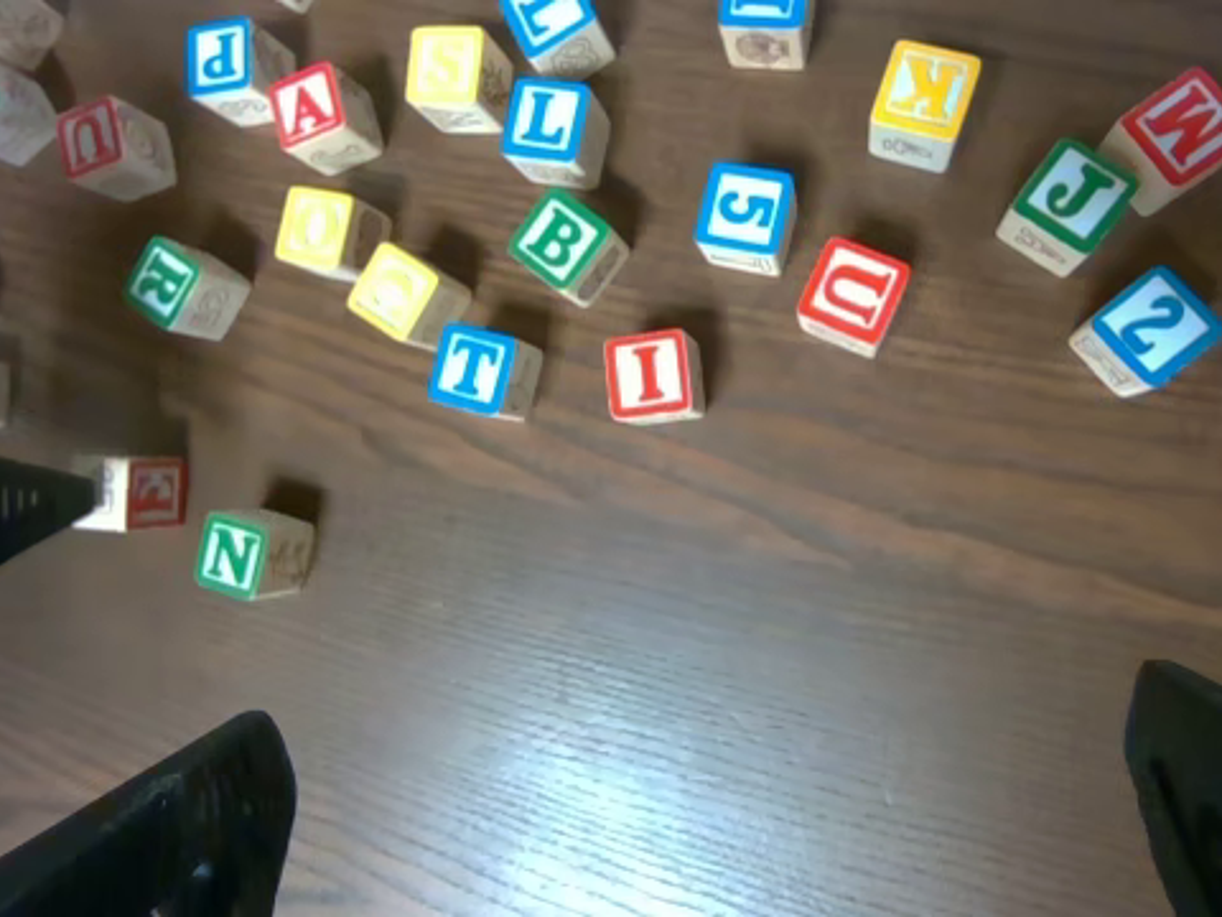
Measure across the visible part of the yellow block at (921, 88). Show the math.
Actual size ≈ 3.0 cm
Edge pixels: (884, 79), (970, 101)
Apparent size = √((970 − 884)² + (101 − 79)²) = 89 px
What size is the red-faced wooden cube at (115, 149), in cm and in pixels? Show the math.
Actual size ≈ 4.3 cm
Edge pixels: (105, 97), (126, 199)
Apparent size = √((126 − 105)² + (199 − 97)²) = 104 px
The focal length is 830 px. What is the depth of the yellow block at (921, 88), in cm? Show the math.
Distance = focal length × actual size ÷ apparent size = 830 × 3.0 ÷ 89 = 28.0 cm
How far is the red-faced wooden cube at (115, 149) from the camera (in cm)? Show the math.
Distance = focal length × actual size ÷ apparent size = 830 × 4.3 ÷ 104 = 34.3 cm
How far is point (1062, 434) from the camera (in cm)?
29.5
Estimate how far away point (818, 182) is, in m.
0.315
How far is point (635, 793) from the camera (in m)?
0.320
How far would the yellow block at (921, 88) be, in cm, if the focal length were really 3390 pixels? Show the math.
Distance = focal length × actual size ÷ apparent size = 3390 × 3.0 ÷ 89 = 114.3 cm
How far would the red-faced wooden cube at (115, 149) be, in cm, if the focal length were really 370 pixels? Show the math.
Distance = focal length × actual size ÷ apparent size = 370 × 4.3 ÷ 104 = 15.3 cm
